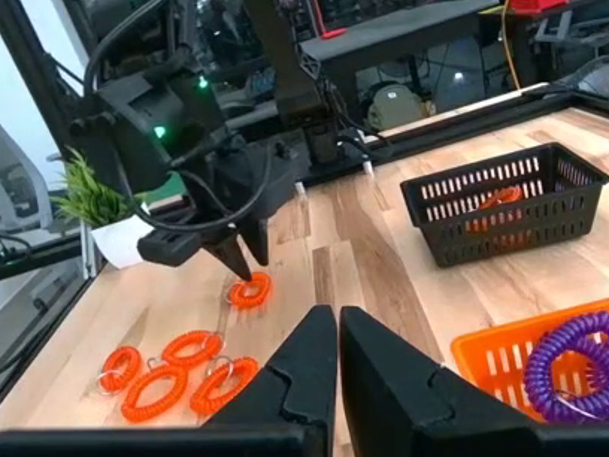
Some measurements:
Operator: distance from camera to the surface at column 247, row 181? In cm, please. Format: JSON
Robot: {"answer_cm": 41.0}
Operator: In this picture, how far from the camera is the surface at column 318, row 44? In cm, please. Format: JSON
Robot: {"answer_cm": 133.7}
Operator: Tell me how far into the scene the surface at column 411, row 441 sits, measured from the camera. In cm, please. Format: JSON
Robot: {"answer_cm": 6.0}
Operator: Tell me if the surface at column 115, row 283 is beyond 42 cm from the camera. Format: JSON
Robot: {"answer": true}
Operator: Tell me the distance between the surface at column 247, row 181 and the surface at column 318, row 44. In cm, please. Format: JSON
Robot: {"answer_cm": 104.1}
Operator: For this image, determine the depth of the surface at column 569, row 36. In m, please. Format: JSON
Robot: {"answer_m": 3.362}
